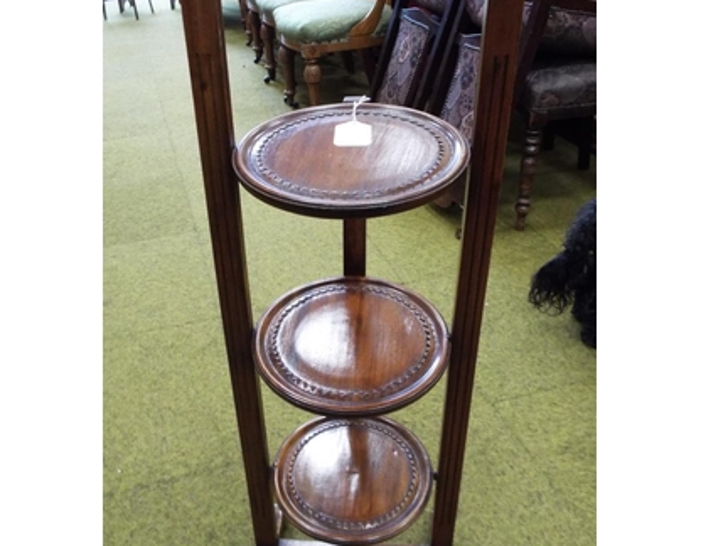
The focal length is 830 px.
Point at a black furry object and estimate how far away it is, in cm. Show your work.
Pixel: (572, 275)
Opposite edges: (582, 341), (587, 203)
Size in the image = sqrt((587 - 582)^2 + (341 - 203)^2) = 138 px
Physical size: about 27.8 cm
Depth = focal length * physical size / size in the image = 830 * 27.8 / 138 = 167.2 cm
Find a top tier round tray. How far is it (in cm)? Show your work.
Pixel: (351, 171)
Opposite edges: (235, 165), (467, 157)
Size in the image = sqrt((467 - 235)^2 + (165 - 157)^2) = 232 px
Physical size: about 25.0 cm
Depth = focal length * physical size / size in the image = 830 * 25.0 / 232 = 89.4 cm
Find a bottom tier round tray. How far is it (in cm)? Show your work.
Pixel: (353, 479)
Opposite edges: (275, 479), (432, 479)
Size in the image = 432 - 275 = 157 px
Physical size: about 22.1 cm
Depth = focal length * physical size / size in the image = 830 * 22.1 / 157 = 116.8 cm
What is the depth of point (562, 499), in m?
1.342
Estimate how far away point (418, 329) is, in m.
1.052
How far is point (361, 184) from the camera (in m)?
0.858
